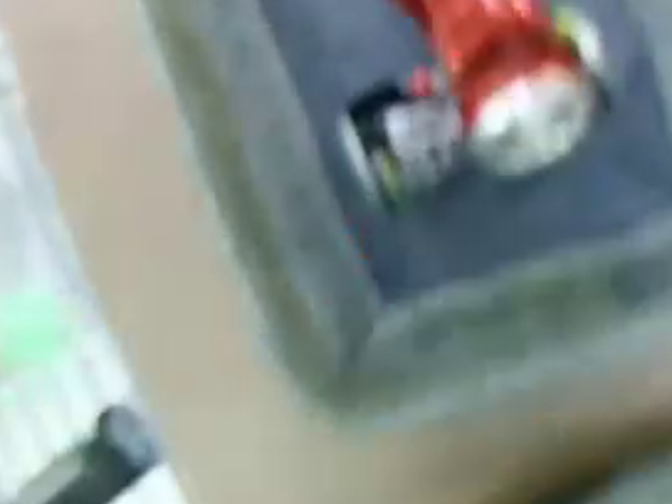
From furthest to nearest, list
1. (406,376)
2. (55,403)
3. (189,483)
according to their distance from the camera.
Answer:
(55,403), (189,483), (406,376)

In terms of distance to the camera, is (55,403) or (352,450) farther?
(55,403)

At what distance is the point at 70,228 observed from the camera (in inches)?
18.12

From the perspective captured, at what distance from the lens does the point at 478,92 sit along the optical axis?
321 millimetres

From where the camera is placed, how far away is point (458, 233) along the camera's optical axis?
16.12 inches

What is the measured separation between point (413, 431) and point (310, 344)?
7.1 cm

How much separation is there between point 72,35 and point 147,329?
0.16 metres

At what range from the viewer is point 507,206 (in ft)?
1.32

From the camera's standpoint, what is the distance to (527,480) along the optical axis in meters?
0.41

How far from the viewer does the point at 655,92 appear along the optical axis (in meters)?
0.39

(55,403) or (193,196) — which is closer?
(193,196)

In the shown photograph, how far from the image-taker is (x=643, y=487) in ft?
1.13

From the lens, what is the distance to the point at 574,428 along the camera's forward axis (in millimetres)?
406

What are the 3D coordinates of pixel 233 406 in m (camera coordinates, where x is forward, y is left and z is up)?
(0.445, 0.052, -0.076)

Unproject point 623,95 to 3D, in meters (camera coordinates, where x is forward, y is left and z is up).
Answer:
(0.389, -0.126, 0.073)

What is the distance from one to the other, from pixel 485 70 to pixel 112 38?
217mm

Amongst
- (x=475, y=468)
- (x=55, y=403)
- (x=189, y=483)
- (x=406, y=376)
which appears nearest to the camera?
(x=406, y=376)

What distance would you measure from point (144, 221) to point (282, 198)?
7.8 cm

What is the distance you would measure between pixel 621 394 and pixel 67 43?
1.077 ft

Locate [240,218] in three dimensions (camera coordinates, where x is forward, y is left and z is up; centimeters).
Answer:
(38.2, 4.0, 1.5)

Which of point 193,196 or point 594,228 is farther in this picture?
point 193,196

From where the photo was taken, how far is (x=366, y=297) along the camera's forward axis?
419 millimetres

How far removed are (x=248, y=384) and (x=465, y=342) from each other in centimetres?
11.4
